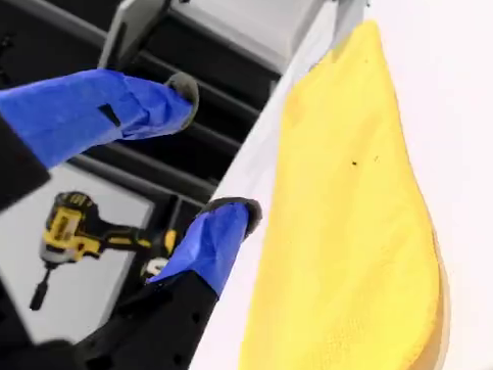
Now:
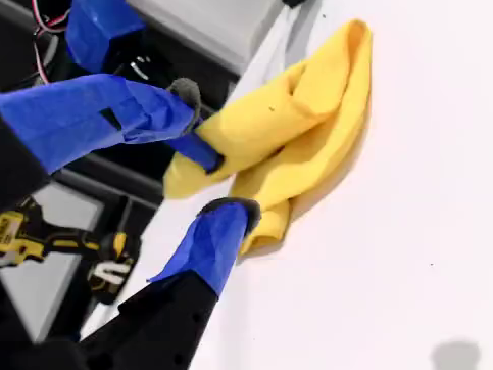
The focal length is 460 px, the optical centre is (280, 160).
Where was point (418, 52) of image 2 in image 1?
[474, 36]
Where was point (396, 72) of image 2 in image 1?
[449, 58]
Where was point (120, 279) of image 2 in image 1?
hidden
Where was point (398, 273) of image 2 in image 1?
[458, 275]
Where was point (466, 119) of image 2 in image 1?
out of view
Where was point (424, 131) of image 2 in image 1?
[482, 120]
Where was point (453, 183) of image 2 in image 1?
out of view
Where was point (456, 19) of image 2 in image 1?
out of view
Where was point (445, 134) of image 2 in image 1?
out of view
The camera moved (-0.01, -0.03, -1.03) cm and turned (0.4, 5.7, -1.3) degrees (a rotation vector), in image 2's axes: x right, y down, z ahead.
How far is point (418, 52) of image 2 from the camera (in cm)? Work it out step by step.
In image 1: (474, 36)
Lens distortion: small
Corrected for the turn = (474, 36) rotated by (-0.4, -5.7, 1.3) degrees = (424, 48)
Shift in x = 424 − 418 = 6 px, too small to triangulate
Depth by eye ≈ 27.6 cm
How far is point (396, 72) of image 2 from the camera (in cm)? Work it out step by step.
In image 1: (449, 58)
Lens distortion: small
Corrected for the turn = (449, 58) rotated by (-0.4, -5.7, 1.3) degrees = (401, 68)
Shift in x = 401 − 396 = 5 px, too small to triangulate
Depth by eye ≈ 28.9 cm
